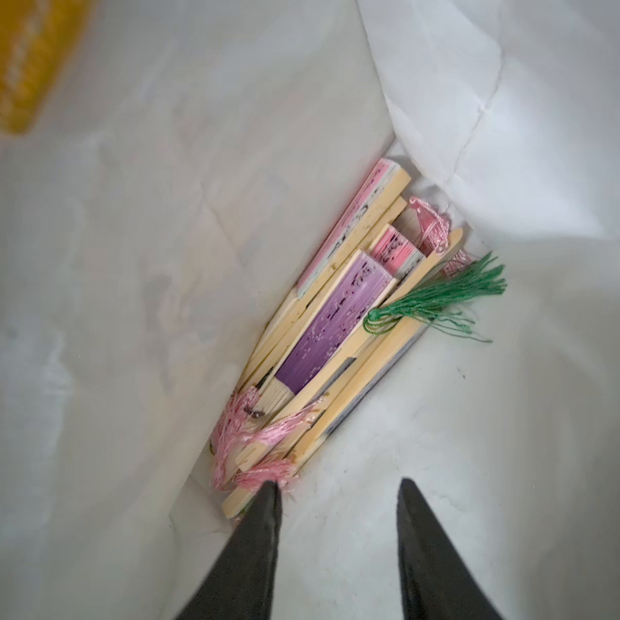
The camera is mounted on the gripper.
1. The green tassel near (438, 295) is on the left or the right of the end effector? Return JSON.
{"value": "right"}
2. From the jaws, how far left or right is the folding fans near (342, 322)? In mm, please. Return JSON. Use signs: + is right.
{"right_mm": -2}
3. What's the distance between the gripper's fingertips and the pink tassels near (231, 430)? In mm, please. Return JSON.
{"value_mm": 203}
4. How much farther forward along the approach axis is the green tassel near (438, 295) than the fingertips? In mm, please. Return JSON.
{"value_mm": 144}
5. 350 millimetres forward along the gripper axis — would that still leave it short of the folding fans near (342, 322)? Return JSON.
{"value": false}
